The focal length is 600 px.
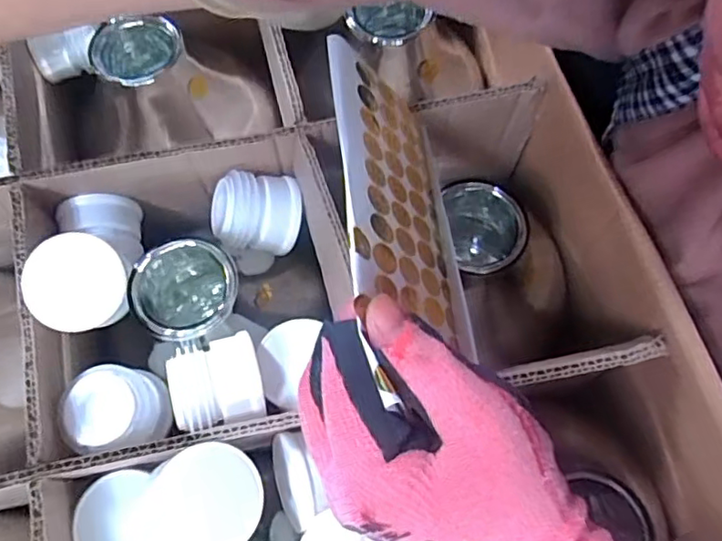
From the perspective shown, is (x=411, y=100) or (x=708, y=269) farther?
(x=411, y=100)

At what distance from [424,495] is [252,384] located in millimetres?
117

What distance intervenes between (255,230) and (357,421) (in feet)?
0.526

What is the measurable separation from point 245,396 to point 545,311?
184 mm

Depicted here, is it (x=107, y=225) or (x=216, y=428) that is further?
(x=107, y=225)

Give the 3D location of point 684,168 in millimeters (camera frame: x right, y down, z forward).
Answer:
(145, -46, 269)

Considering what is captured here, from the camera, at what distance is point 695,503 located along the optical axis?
0.971ft

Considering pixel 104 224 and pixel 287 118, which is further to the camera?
pixel 287 118

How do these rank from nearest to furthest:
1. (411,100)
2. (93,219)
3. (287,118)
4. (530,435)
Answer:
(530,435) → (93,219) → (411,100) → (287,118)

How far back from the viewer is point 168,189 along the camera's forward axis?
337 mm

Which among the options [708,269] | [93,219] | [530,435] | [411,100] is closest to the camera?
[530,435]

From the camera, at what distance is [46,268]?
0.902 feet

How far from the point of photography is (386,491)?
0.180 m

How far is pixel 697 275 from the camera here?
0.974ft

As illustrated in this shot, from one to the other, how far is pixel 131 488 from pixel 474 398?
16.7 centimetres

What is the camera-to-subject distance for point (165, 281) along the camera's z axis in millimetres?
297

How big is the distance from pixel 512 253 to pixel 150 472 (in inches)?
7.73

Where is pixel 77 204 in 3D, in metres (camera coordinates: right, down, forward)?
(-0.151, -0.035, 0.320)

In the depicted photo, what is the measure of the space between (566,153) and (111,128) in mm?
295

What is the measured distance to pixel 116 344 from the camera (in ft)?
1.034

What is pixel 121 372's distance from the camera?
0.932ft

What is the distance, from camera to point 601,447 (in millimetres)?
311

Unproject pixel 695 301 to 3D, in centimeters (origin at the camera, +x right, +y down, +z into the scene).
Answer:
(16.7, 1.6, 30.0)
